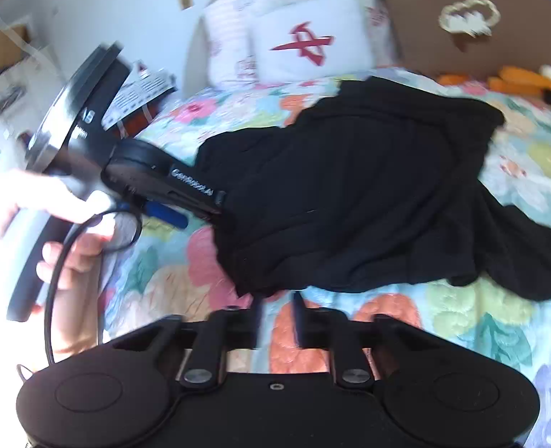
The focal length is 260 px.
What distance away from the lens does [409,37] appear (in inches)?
18.33

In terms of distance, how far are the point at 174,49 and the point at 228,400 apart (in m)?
1.435

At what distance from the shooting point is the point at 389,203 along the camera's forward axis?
0.808 feet

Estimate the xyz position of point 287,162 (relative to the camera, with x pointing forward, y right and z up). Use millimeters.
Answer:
(343, 15, 80)

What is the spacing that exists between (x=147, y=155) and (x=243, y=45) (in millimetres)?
755

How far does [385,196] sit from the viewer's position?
0.255 m

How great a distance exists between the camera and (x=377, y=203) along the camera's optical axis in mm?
250

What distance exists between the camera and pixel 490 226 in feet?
0.608

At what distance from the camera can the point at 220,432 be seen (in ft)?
0.126

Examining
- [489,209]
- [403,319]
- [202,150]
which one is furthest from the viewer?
[202,150]

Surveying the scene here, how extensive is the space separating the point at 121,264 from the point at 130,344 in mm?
275

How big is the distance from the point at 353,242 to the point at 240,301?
109 mm

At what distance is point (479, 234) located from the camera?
0.604 feet

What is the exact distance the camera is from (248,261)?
23.4 cm

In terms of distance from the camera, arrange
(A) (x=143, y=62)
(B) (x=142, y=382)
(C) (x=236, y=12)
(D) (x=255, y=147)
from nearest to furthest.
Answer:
(B) (x=142, y=382)
(D) (x=255, y=147)
(C) (x=236, y=12)
(A) (x=143, y=62)

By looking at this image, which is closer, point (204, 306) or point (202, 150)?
point (204, 306)

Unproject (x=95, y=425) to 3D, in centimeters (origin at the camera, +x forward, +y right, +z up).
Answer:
(3.2, -3.5, -3.8)

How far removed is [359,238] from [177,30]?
51.21 inches

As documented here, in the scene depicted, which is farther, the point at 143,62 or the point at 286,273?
the point at 143,62

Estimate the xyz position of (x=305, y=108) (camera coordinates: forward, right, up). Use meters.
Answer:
(0.444, 0.053, 0.204)

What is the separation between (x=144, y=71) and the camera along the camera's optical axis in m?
1.156

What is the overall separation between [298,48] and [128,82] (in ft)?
3.667

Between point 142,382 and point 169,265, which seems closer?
point 142,382
